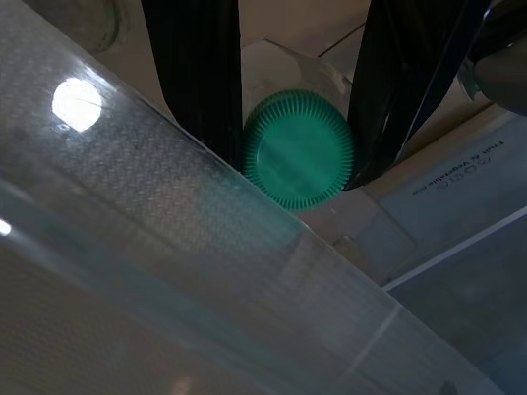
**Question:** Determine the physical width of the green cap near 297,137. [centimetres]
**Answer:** 2.4 centimetres.

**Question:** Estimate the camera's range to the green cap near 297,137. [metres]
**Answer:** 0.084 metres.

